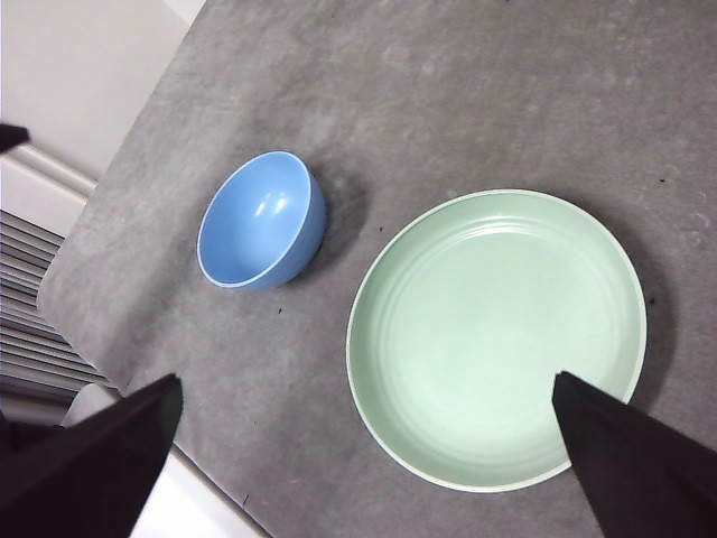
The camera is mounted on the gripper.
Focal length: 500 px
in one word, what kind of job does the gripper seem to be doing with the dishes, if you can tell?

unclear

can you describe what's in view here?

a blue bowl and a pale green plate sit on a mottled grey tabletop, with the bowl to the left of the plate. the dark fingers of a gripper poke in from the bottom corners. past the table's edge on the left there are some white and ridged grey surfaces.

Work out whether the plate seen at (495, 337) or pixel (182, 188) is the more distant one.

Pixel (182, 188) lies farther out.

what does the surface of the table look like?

it's a mottled grey, a bit like concrete or stone, with a few small dark specks on it.

